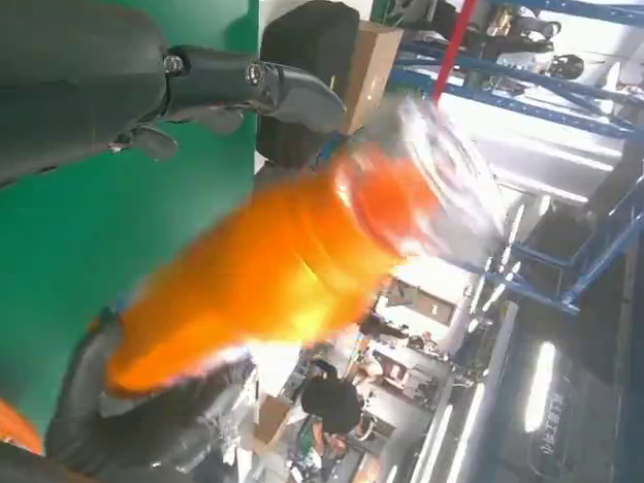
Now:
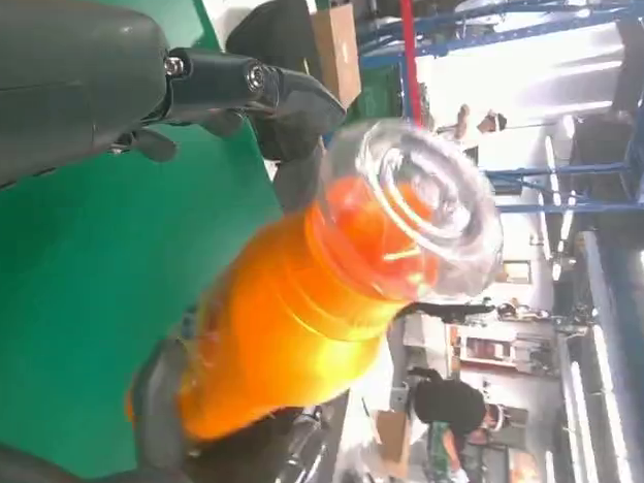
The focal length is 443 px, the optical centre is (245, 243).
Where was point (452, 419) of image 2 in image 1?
[328, 417]
